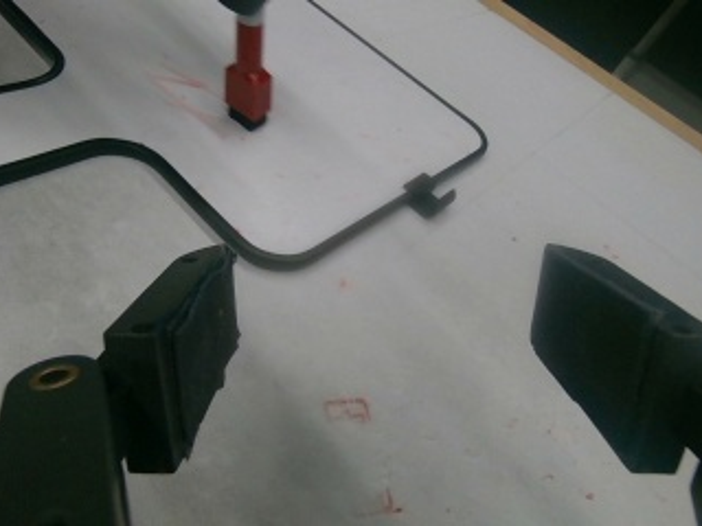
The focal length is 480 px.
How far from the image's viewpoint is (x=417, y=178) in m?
0.212

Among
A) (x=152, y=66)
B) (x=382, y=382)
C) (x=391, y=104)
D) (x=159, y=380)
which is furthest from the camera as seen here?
(x=391, y=104)

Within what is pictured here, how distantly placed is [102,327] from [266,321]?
0.047 m

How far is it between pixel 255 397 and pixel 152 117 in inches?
4.73

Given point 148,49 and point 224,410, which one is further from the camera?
point 148,49

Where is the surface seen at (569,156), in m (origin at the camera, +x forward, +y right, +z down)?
(0.279, 0.128, -0.062)

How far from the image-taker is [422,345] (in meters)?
0.164

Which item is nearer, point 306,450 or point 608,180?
point 306,450

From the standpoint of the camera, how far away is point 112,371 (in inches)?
2.66

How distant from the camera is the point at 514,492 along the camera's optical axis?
0.465ft

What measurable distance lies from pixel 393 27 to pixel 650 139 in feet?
0.634

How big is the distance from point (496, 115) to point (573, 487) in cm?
20.8

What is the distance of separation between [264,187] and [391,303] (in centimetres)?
6.5

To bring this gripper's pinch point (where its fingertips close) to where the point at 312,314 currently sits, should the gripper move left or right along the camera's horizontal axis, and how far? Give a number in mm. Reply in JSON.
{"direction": "left", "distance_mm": 21}

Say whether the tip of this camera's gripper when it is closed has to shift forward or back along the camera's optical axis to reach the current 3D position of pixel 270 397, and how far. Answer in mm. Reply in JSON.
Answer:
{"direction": "forward", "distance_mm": 24}

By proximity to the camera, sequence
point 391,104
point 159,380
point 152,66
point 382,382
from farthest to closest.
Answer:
point 391,104 → point 152,66 → point 382,382 → point 159,380

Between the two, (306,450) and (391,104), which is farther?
(391,104)

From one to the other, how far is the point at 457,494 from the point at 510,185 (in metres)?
0.158

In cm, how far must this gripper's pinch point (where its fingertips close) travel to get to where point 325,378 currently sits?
4.7

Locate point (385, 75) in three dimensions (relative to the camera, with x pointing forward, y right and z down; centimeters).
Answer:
(26.3, 1.9, -10.4)

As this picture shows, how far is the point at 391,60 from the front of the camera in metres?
0.285

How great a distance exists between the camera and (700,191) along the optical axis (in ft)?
0.996

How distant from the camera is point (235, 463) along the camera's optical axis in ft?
0.404

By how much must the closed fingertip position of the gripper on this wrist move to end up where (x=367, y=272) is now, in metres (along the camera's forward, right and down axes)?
(0.064, -0.002, -0.003)

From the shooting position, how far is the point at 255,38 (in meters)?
0.169

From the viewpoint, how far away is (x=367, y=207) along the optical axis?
19.3cm

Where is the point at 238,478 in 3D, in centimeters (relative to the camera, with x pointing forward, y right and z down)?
(12.1, -2.9, 5.5)
